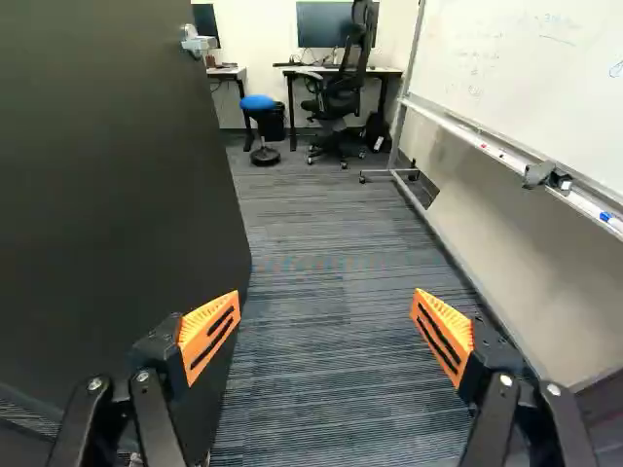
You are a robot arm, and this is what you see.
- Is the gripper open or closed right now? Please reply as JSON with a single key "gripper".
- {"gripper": "open"}
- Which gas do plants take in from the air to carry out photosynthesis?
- Carbon dioxide
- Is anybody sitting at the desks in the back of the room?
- No, nobody is there.
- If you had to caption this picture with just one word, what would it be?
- Office
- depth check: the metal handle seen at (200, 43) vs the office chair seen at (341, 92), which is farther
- The office chair
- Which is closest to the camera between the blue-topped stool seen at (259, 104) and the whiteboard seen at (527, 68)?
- The whiteboard
